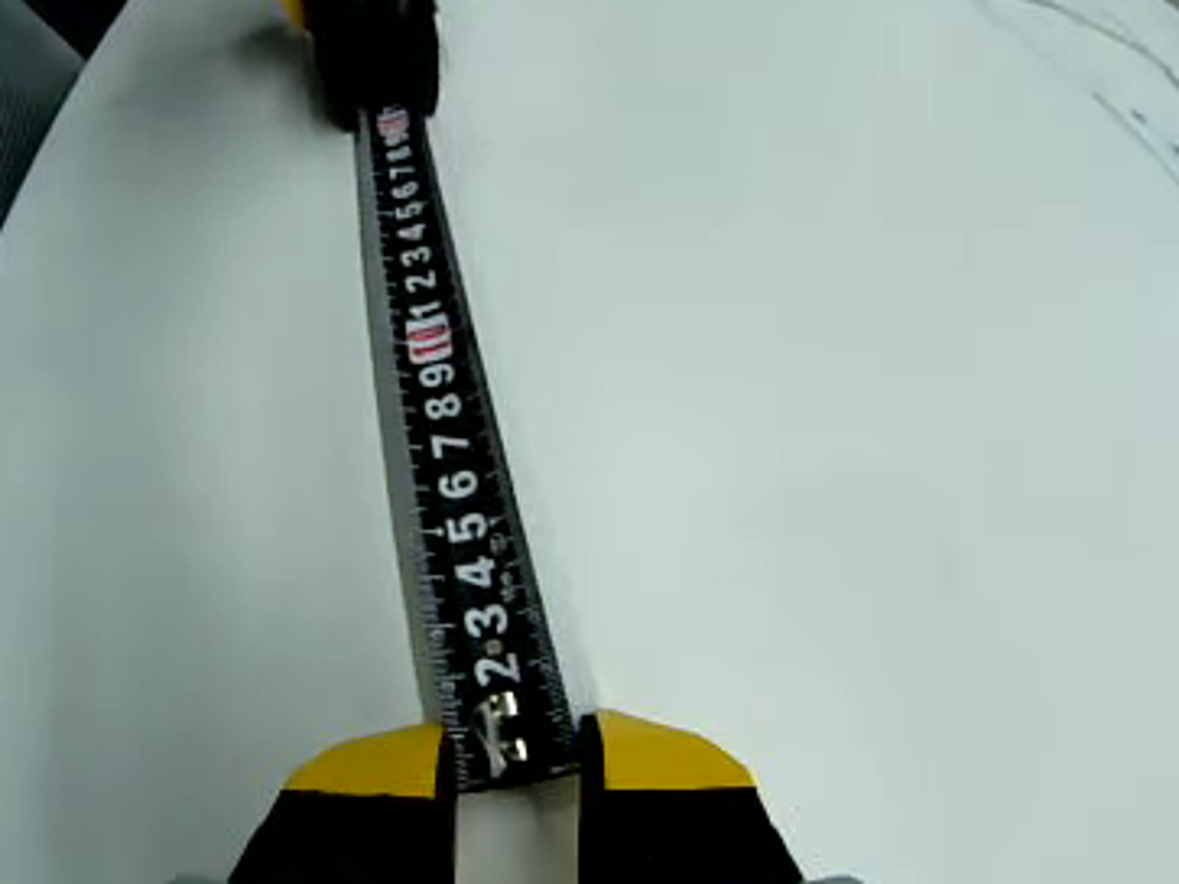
Edge to edge, the tape measure spans 0.024 m.
